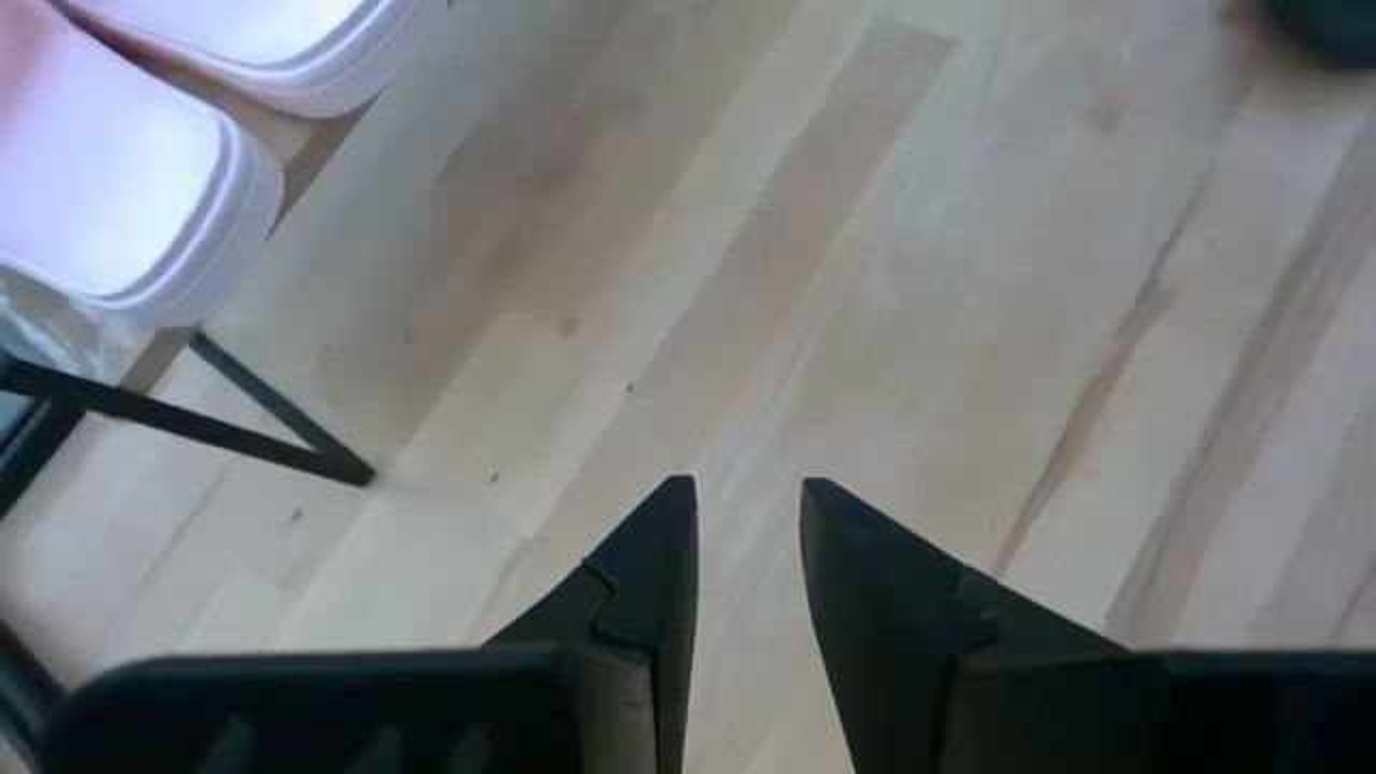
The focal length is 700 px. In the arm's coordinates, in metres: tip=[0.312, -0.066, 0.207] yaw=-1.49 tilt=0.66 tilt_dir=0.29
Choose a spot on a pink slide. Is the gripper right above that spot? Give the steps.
Pink slide: pixel (140, 183)
Where the gripper would land: (795, 576)
Gap right in the image ≈ -0.202 m
Gap up in the image ≈ 0.118 m
Image right, in the arm's axes = (cos(yaw), sin(yaw)) = (cos(-1.49), sin(-1.49)) = (0.081, -0.997)
Image up, in the arm's axes = (-sin(yaw), cos(yaw)) = (0.997, 0.081)
Move = gap right × image right + gap up × image up = -0.202 × (0.081, -0.997) + 0.118 × (0.997, 0.081) = (0.101, 0.211) m
Target = tip + move = (0.312, -0.066) + (0.101, 0.211) = (0.413, 0.145) m
Length of the move = √(0.101² + 0.211²) = 0.234 m
Lined up (within 0.02 m)? 0.234 ≥ 0.02, so no
